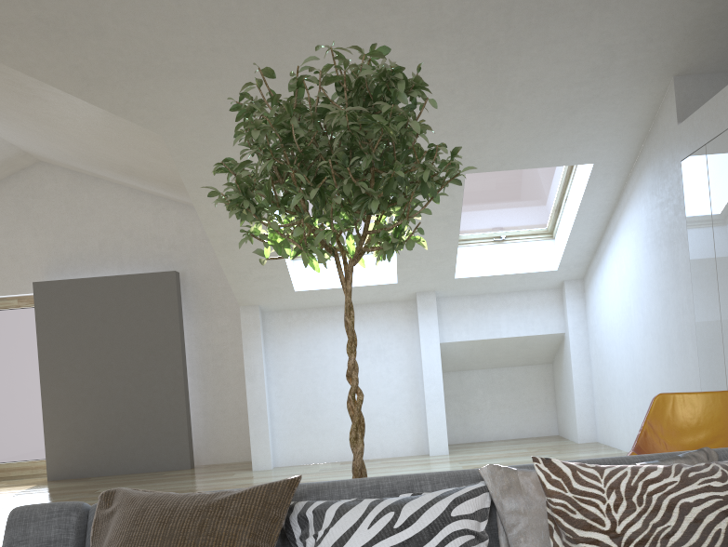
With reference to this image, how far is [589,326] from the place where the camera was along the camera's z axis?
847 cm

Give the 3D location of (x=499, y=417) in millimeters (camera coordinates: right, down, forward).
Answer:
(1584, 1674, 9474)

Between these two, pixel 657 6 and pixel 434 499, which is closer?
pixel 434 499

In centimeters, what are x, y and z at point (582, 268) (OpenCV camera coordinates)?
(224, -5, 841)

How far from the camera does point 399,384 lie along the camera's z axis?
8.72 metres

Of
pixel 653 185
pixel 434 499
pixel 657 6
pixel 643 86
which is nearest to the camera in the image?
pixel 434 499

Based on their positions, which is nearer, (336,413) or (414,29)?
(414,29)

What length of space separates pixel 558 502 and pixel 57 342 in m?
8.49

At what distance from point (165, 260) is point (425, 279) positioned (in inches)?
128

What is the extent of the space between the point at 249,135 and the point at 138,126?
3851 mm

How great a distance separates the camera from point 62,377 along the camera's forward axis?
9.35 metres

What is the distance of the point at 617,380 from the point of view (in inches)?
299

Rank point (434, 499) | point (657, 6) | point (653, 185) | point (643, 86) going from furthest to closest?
point (653, 185) → point (643, 86) → point (657, 6) → point (434, 499)

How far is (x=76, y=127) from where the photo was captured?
6934mm

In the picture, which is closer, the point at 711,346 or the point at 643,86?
the point at 711,346

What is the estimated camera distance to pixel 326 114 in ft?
7.86

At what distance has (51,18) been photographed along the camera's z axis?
16.8 feet

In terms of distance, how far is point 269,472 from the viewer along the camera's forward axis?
8274mm

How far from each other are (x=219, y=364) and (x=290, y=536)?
7719mm

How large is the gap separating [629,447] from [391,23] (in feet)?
14.3

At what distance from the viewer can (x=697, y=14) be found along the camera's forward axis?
5374 millimetres

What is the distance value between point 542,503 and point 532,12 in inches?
158

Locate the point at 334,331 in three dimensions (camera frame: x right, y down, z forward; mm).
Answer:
(-316, 623, 8800)
